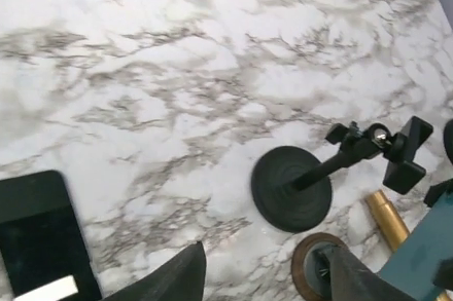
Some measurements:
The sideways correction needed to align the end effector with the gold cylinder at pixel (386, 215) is 14.5 centimeters right.
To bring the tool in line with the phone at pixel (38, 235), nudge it left.
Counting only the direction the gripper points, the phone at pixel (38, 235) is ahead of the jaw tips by 13.3 centimeters.
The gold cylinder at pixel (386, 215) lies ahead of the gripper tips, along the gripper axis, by 26.0 centimeters.
